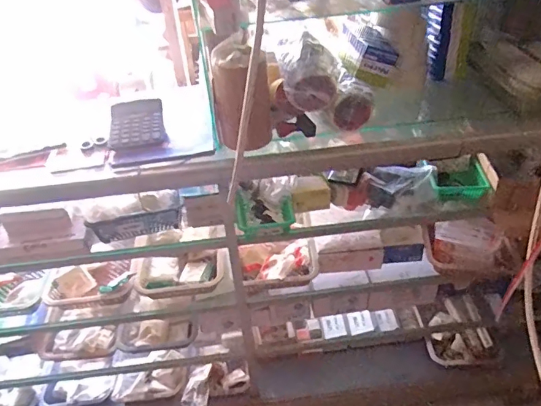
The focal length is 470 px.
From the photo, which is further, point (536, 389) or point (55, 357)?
point (536, 389)

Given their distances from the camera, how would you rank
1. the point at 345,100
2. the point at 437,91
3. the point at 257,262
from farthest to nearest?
the point at 257,262 → the point at 437,91 → the point at 345,100

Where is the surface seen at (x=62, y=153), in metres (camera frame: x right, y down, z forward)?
(-0.459, -0.109, 1.036)

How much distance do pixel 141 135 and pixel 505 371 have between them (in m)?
1.364

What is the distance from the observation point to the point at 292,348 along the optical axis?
62.93 inches

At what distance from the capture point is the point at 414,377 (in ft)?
5.272

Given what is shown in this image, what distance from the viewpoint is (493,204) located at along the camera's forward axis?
3.634ft

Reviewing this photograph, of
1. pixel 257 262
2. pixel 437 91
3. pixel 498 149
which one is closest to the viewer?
pixel 498 149

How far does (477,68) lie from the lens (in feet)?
4.241

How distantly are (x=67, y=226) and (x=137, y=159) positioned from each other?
268 mm

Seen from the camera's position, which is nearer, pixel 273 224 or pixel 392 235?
pixel 273 224

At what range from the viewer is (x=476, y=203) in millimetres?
1163

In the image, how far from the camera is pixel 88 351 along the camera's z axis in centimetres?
136.3

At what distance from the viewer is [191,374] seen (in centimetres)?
151.6

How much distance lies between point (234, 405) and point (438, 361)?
70.2cm

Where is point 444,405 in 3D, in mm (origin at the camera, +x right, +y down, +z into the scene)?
(589, 687, 1588)

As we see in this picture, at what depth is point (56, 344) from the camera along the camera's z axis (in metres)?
1.378

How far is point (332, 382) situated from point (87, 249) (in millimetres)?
967

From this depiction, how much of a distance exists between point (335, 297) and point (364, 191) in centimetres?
44.1

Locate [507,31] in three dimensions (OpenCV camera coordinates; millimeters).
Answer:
(615, -445, 1217)

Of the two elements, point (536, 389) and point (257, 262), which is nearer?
point (257, 262)

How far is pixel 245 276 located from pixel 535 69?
2.784ft

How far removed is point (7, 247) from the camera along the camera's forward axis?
1.084 m
